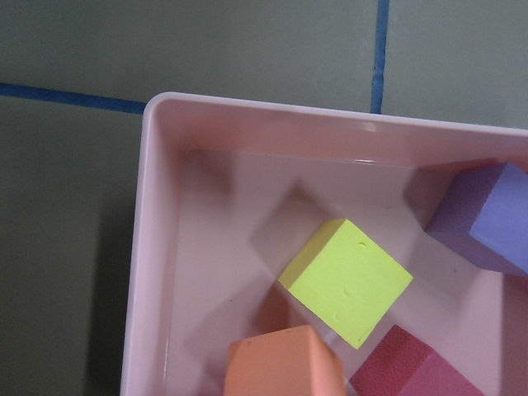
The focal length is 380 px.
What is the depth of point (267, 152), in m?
0.314
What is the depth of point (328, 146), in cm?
28.6
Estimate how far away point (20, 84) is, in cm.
30.3
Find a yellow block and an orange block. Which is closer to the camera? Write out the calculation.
Yellow block: pixel (346, 280), depth ≈ 25.6 cm
Orange block: pixel (285, 363), depth ≈ 22.8 cm
Depths: 22.8 < 25.6
Closer: orange block
